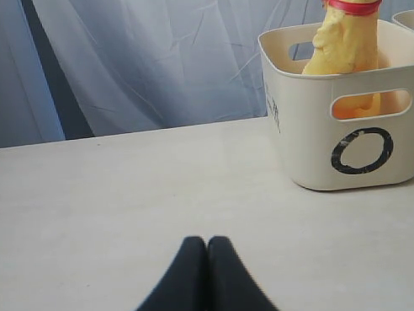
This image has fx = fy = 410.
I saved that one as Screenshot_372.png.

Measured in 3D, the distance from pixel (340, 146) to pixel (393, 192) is 85 millimeters.
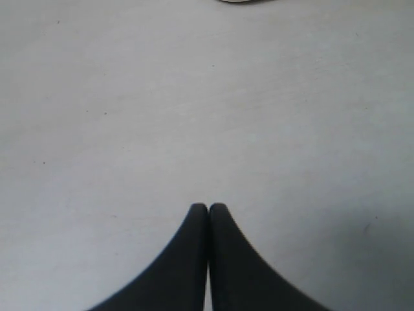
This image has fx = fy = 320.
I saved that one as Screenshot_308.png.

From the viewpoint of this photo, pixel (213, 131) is 254 millimeters away.
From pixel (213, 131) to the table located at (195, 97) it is 37 millimeters.
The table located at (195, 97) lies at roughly 271 millimeters from the camera.
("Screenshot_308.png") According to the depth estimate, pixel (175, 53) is 295 millimeters from the camera.
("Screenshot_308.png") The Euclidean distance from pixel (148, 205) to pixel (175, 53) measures 144 millimeters.
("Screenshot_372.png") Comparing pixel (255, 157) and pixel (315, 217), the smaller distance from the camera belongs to pixel (315, 217).
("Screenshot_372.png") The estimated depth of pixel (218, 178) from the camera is 544 millimeters.
